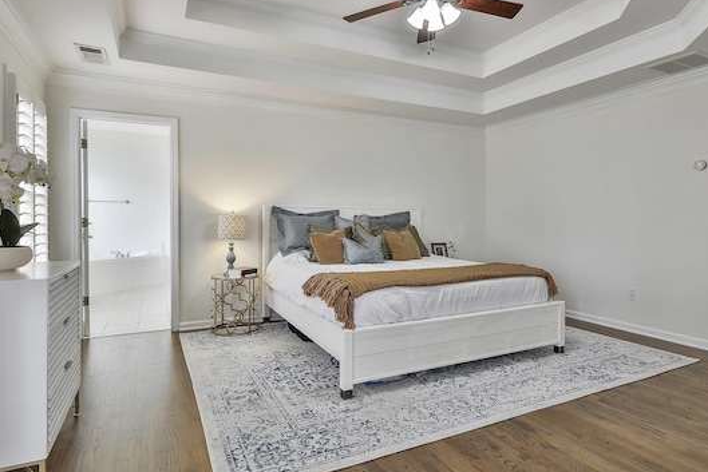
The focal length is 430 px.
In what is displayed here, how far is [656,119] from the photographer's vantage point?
407 cm

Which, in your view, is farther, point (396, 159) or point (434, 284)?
point (396, 159)

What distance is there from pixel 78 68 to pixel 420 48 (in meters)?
3.10

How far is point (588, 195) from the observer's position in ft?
15.5

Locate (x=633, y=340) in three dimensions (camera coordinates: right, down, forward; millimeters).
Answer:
(2617, 973, 4031)

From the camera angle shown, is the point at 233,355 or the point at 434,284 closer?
the point at 434,284

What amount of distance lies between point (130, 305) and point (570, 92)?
5718 millimetres

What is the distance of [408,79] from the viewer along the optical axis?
15.0 ft

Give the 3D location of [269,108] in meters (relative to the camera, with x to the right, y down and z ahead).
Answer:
(-0.91, -1.38, 4.68)

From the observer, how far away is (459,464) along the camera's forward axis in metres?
2.04

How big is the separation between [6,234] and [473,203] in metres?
5.21

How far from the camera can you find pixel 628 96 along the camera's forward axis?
4.25 meters

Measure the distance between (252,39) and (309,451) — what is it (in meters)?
3.11

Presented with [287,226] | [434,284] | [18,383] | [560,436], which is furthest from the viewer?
[287,226]

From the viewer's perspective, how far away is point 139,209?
7.48 meters

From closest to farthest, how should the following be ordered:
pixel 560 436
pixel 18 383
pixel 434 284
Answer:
pixel 18 383, pixel 560 436, pixel 434 284

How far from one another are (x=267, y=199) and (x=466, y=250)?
288 centimetres

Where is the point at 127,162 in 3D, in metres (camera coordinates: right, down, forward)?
(-3.79, -1.24, 7.31)

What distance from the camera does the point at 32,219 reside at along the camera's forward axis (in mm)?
3397

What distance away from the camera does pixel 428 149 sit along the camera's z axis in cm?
567

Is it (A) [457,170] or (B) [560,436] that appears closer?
(B) [560,436]

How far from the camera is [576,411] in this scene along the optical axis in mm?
2586

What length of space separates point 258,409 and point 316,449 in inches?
22.7
